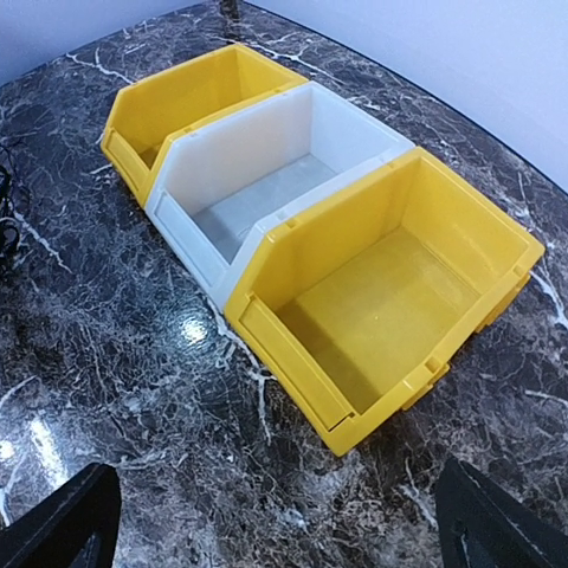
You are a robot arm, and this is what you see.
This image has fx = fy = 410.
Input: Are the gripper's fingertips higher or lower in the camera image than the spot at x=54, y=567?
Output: Higher.
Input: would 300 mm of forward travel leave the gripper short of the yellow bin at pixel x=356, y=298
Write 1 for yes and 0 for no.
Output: 0
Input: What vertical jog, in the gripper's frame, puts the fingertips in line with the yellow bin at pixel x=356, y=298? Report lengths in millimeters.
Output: Down 50 mm.
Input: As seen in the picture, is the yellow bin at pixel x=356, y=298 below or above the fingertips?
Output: Above.
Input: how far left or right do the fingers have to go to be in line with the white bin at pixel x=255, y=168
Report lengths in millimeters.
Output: Left 21 mm.
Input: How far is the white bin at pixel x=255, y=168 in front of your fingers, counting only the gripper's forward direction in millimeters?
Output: 302 mm.
